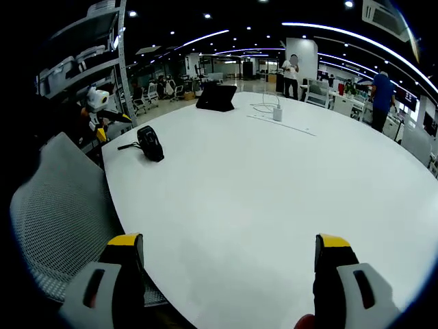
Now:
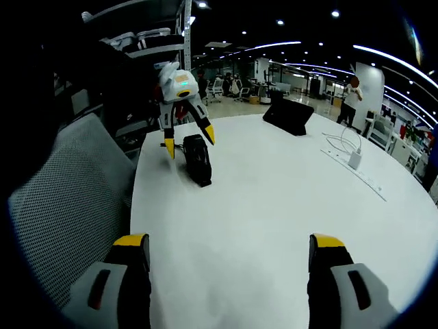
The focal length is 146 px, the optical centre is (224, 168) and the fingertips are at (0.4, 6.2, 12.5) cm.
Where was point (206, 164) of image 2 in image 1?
[157, 145]
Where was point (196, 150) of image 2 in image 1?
[148, 134]
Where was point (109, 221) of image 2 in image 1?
[95, 218]
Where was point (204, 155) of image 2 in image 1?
[154, 137]
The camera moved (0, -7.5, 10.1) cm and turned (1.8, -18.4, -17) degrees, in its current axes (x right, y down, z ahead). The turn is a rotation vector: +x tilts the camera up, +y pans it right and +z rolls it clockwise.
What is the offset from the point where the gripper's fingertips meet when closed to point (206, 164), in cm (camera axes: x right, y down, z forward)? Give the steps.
Match in image 1: (157, 145)
Lens distortion: too large to triangulate
Estimated depth ≈ 29.7 cm
Right of the camera ≈ -3.8 cm
Down from the camera ≈ -0.7 cm
Offset = (right, down, depth) − fingertips = (-3.8, -0.7, 29.7) − (0.4, 6.2, 12.5) = (-4.2, -6.9, 17.2) cm
If I closed now, would that point be between the fingertips? no
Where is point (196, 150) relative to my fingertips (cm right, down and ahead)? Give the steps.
Match in image 1: (148, 134)
Lens distortion: too large to triangulate
Estimated depth ≈ 29.0 cm
Right of the camera ≈ -5.7 cm
Down from the camera ≈ -3.7 cm
Offset = (right, down, depth) − fingertips = (-5.7, -3.7, 29.0) − (0.4, 6.2, 12.5) = (-6.1, -9.9, 16.5) cm
If I closed now, would that point be between the fingertips? no
